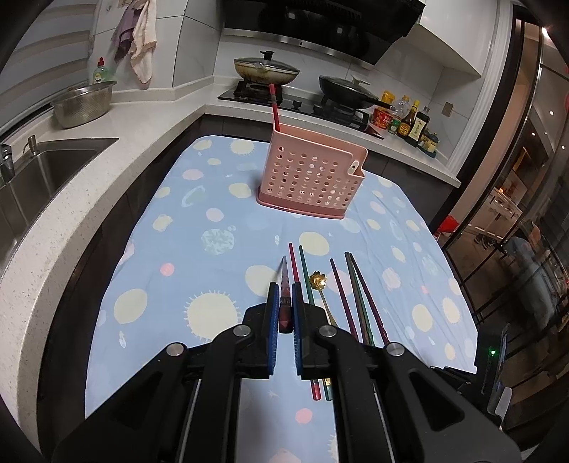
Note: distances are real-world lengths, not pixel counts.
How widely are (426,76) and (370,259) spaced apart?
4.946 ft

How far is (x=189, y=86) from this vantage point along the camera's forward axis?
0.726 metres

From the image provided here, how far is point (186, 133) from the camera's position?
0.573 metres

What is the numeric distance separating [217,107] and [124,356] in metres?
0.785

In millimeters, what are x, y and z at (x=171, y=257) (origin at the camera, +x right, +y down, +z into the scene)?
(-158, 36, 275)

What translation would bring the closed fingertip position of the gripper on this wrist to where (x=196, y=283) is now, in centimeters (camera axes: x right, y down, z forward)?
(-11.3, 3.2, 13.0)

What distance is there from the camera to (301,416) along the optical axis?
17.4cm

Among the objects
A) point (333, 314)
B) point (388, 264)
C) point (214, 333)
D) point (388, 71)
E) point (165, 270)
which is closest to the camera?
point (214, 333)

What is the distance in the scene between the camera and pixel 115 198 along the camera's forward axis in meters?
0.283

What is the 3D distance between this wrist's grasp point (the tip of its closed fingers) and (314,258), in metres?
0.223

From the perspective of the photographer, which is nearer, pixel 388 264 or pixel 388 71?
pixel 388 264

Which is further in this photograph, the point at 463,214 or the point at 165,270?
the point at 463,214

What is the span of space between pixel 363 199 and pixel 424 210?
807 mm

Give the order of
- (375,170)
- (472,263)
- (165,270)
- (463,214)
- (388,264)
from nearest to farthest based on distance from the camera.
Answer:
(165,270) → (388,264) → (375,170) → (463,214) → (472,263)

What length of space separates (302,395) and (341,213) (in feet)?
1.142

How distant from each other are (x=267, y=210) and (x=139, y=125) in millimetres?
430

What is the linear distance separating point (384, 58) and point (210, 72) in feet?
3.490

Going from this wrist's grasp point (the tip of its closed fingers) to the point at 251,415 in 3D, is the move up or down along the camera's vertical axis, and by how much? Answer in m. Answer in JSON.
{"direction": "down", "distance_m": 0.156}

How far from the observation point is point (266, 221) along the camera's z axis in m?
0.381

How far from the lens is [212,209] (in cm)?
36.2

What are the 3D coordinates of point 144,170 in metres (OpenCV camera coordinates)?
(-0.301, -0.129, 0.385)

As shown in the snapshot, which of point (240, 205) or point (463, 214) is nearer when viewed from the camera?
point (240, 205)

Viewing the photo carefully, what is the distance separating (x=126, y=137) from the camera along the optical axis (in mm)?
380

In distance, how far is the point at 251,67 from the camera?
0.736m

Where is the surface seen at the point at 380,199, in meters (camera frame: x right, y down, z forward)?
(0.263, -0.087, 0.560)

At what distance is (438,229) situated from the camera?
1296mm

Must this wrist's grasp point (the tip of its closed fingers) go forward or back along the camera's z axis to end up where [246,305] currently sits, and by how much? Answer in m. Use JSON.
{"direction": "forward", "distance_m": 0.131}
